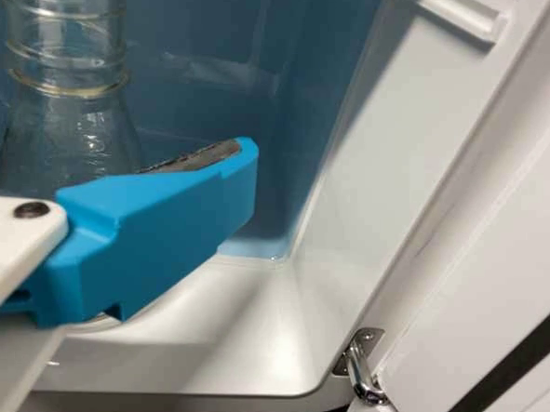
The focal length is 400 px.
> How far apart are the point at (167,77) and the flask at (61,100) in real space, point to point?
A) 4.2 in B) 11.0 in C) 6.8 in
C)
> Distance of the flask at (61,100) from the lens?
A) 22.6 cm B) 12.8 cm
B)
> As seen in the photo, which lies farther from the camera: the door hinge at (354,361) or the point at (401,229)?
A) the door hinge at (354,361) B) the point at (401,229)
A)
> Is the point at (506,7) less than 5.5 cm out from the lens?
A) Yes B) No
B)
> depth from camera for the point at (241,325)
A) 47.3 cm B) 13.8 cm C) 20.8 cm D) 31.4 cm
C)
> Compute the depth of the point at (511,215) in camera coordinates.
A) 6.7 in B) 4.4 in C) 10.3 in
B)
